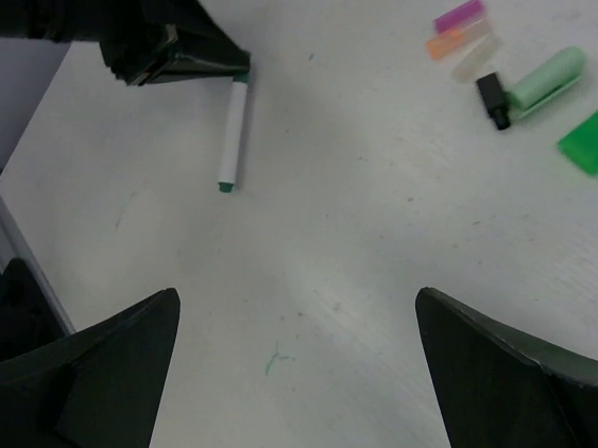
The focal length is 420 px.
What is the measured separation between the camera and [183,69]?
311 millimetres

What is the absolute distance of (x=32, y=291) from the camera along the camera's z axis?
0.463 metres

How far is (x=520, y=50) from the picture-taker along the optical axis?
25.7 cm

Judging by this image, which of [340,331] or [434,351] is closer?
[434,351]

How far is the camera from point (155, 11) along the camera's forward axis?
10.30 inches

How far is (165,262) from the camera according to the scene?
37.9cm

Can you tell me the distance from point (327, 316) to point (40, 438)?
0.230 m

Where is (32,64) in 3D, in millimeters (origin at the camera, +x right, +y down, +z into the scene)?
(-362, -217, 565)

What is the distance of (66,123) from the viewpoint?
20.10 inches

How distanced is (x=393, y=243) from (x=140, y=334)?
7.66 inches

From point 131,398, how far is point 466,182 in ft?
0.735

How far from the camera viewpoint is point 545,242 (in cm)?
23.1

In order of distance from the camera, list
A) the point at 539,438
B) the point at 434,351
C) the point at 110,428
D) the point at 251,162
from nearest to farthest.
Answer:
the point at 539,438 → the point at 110,428 → the point at 434,351 → the point at 251,162

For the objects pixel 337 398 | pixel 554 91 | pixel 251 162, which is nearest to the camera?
pixel 554 91

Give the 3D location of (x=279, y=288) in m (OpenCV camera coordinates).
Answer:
(-0.014, 0.048, 0.313)

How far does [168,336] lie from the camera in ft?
0.446

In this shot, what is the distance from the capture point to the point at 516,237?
23.9 cm

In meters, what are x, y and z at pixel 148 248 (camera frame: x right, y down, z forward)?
(-0.143, 0.024, 0.394)

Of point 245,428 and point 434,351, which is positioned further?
point 245,428

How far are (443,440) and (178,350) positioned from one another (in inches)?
8.58

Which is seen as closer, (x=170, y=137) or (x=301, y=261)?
(x=301, y=261)

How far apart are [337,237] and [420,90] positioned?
116mm

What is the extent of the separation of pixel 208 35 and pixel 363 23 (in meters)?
0.119
